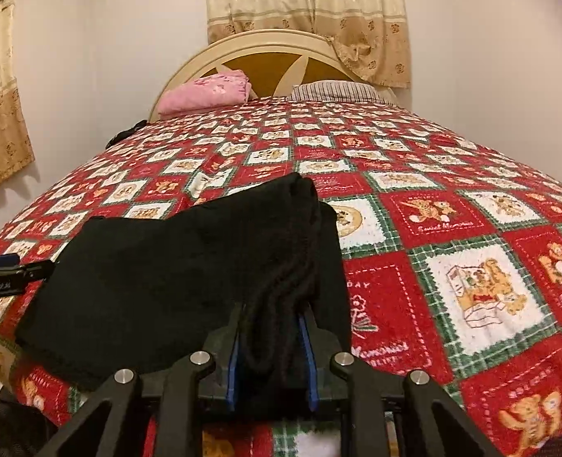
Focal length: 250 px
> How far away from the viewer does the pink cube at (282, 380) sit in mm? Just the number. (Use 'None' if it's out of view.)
None
